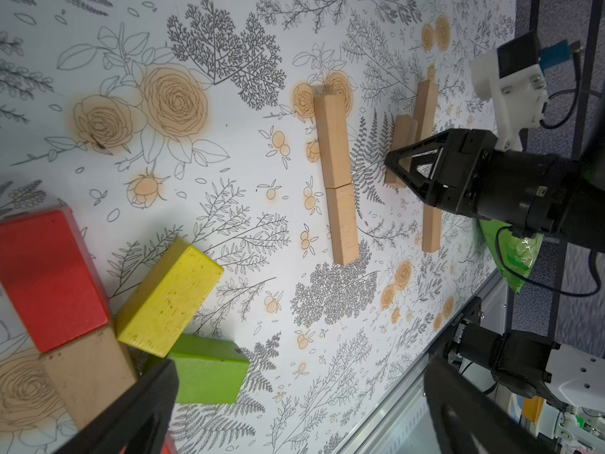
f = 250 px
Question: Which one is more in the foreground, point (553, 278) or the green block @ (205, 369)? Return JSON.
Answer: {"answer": "green block @ (205, 369)"}

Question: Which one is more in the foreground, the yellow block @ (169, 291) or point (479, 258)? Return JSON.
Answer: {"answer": "yellow block @ (169, 291)"}

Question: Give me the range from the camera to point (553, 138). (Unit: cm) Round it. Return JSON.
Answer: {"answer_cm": 54}

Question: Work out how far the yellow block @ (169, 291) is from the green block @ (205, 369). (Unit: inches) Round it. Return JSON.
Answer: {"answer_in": 2}

